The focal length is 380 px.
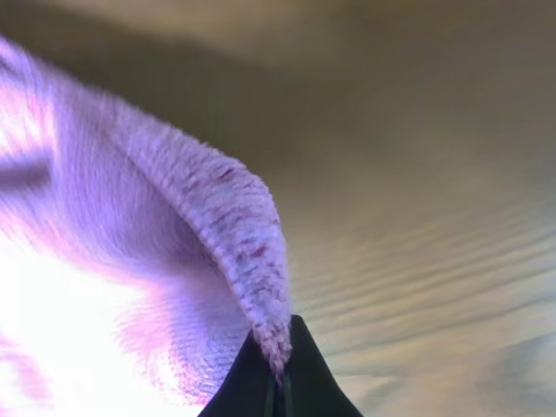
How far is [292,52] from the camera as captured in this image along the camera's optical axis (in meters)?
0.183

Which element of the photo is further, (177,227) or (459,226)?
(459,226)

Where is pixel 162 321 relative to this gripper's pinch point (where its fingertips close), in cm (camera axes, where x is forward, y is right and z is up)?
(7.9, -5.2, -1.8)

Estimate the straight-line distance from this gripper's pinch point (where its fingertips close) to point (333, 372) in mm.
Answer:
106

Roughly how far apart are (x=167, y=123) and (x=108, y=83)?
1.31 inches

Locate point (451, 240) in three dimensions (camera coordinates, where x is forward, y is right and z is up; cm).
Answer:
(19.1, 8.8, -1.6)

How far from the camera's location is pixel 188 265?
0.555ft

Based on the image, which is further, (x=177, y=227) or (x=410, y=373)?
(x=410, y=373)

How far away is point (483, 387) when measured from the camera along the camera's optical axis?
0.632 feet

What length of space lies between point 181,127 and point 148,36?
4.6cm

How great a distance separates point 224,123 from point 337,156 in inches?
2.27

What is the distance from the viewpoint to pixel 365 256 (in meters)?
0.187

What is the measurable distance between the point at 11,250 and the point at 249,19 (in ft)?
0.520

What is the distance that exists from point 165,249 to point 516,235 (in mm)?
175

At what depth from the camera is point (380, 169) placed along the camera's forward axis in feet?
0.614

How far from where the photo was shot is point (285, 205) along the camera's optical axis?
0.602 ft

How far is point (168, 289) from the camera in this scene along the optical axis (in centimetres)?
17.2

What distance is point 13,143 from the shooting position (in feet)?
0.564

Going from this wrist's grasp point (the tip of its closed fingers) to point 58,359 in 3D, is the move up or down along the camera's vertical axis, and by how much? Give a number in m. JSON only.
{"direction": "down", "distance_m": 0.038}

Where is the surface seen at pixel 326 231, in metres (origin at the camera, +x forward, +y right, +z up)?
(0.185, 0.024, -0.011)

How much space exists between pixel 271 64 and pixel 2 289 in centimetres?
16.8

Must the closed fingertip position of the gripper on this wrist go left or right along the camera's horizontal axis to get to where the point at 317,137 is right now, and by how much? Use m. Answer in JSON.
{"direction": "right", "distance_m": 0.021}

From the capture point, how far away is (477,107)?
191 mm

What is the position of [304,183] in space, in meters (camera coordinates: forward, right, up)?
(0.184, 0.013, 0.012)
